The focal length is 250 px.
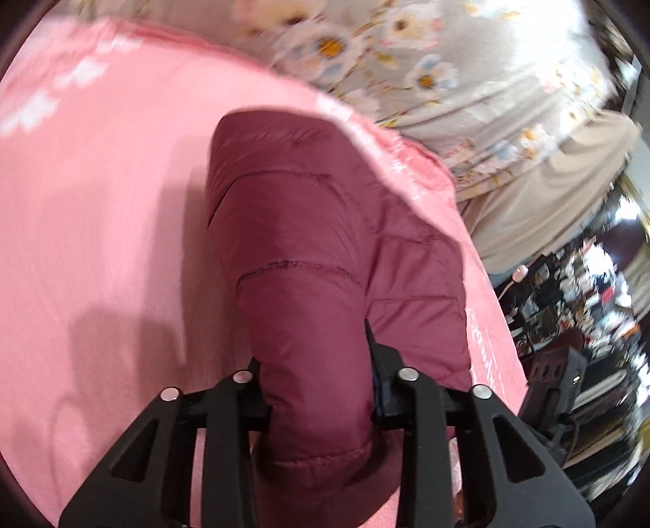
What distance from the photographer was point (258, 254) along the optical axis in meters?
0.097

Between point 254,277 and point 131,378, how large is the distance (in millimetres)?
120

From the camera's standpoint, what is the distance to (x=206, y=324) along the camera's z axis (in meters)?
0.164

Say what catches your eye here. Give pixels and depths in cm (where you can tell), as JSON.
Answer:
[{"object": "grey floral bedsheet", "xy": [427, 61], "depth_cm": 46.8}, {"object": "pink blanket", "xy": [102, 203]}, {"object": "maroon quilted puffer jacket", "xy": [317, 252]}]

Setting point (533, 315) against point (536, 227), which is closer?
point (536, 227)

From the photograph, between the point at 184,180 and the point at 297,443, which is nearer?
the point at 297,443

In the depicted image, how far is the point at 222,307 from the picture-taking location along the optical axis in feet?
0.589

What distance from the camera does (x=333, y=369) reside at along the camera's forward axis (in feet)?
0.247

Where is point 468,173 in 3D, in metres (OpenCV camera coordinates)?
(0.542, -0.340, 0.787)

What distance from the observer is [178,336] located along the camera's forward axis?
146 millimetres

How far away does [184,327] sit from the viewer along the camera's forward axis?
152 mm

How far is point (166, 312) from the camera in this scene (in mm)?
149

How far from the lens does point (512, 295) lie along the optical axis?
216.1 cm

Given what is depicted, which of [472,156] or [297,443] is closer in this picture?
[297,443]

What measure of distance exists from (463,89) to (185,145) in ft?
2.505

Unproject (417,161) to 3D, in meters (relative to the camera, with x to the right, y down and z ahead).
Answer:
(0.304, -0.331, 0.728)

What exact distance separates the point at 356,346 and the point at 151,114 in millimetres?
371

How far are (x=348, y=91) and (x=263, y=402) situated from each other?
0.740m
